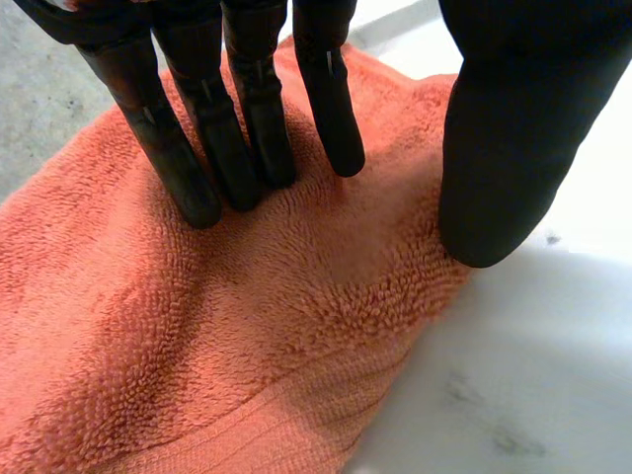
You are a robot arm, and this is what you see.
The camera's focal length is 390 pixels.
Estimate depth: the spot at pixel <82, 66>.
61.7 centimeters
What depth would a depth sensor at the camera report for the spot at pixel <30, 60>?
56.6 centimeters
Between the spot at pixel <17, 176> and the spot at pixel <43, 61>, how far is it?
17.9 centimeters
